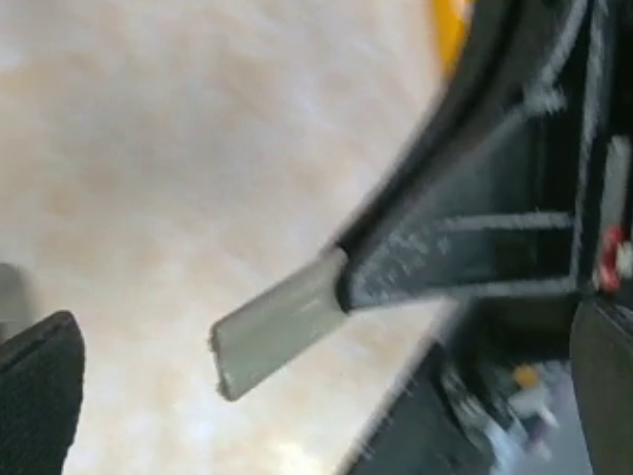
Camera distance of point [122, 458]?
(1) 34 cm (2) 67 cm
1
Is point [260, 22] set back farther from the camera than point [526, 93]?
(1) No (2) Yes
2
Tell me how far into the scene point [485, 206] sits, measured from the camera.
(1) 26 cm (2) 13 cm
1
